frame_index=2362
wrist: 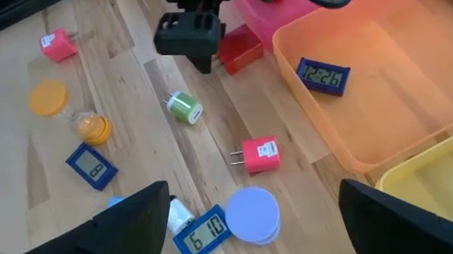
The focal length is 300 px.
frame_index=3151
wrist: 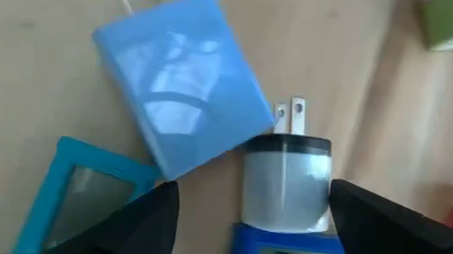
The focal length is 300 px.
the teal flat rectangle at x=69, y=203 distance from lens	10 centimetres
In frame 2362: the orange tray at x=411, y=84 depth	36 centimetres
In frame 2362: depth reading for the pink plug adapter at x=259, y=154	32 centimetres
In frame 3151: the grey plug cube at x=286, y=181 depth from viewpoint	10 centimetres
